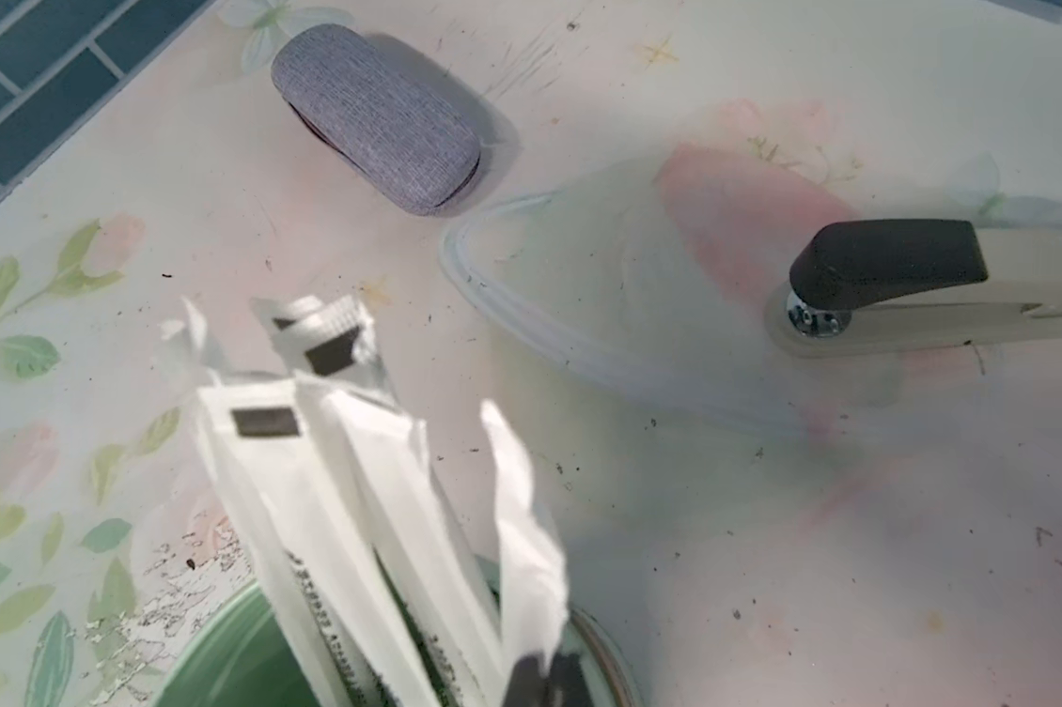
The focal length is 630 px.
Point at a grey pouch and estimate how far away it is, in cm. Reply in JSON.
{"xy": [381, 118], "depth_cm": 36.1}
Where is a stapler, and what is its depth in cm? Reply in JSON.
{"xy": [894, 283], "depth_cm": 24.6}
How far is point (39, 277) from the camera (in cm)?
40.7
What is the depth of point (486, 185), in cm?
37.0
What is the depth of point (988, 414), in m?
0.272
